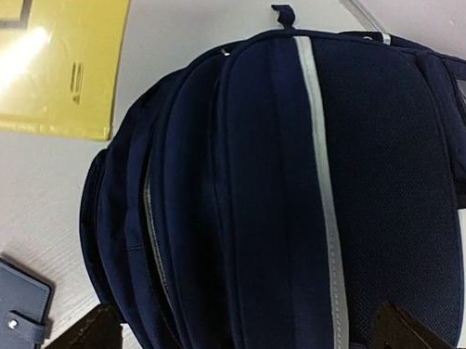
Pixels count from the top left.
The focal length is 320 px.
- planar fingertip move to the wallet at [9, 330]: Left: 9 inches, then down: 6 inches
